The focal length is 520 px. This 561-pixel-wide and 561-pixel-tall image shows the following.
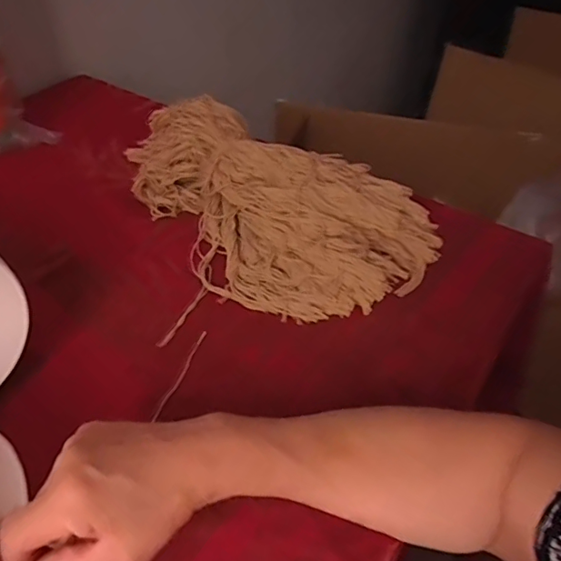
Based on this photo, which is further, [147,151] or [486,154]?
[486,154]

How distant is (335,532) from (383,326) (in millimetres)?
196

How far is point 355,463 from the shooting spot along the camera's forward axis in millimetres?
331

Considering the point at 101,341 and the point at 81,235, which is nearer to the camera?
the point at 101,341

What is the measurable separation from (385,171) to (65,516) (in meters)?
1.173

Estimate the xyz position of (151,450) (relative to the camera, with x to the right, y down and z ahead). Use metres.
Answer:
(-0.075, 0.098, 0.301)

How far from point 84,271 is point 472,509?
1.337 ft

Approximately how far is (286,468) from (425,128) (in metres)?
0.950

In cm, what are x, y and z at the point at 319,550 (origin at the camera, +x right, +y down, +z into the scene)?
(2.5, 17.5, 34.9)

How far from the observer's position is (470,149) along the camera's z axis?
1148 mm

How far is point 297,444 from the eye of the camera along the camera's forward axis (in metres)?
0.329

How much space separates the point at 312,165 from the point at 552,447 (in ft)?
1.213

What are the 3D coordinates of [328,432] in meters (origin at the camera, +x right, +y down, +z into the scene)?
(0.030, 0.096, 0.340)

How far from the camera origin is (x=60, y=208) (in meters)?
0.622

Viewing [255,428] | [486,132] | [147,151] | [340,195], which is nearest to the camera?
[255,428]

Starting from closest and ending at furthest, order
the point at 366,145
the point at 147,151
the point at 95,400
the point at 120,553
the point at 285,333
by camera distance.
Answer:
the point at 120,553 → the point at 95,400 → the point at 285,333 → the point at 147,151 → the point at 366,145

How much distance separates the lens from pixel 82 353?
1.505 ft

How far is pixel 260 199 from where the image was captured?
0.568m

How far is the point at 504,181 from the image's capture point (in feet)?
4.174

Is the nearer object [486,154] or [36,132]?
[36,132]

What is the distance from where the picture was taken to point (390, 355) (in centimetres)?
47.7

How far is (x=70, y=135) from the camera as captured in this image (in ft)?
2.424

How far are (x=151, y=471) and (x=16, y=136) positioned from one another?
0.577m
